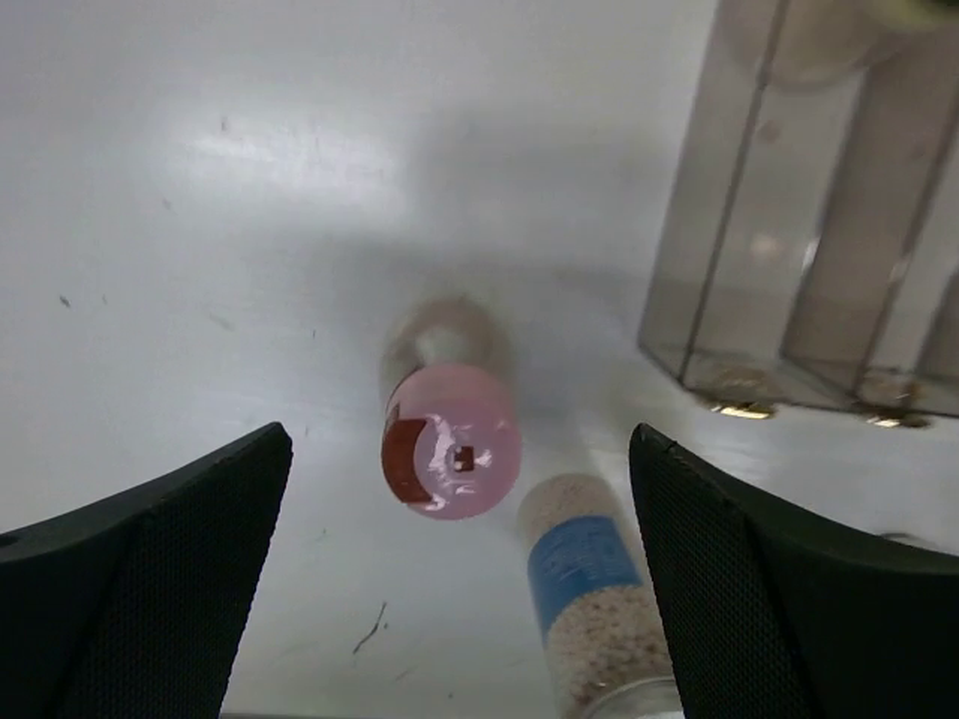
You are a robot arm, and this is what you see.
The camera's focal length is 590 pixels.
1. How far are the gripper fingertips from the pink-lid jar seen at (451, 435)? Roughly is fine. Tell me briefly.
My estimate: 5 cm.
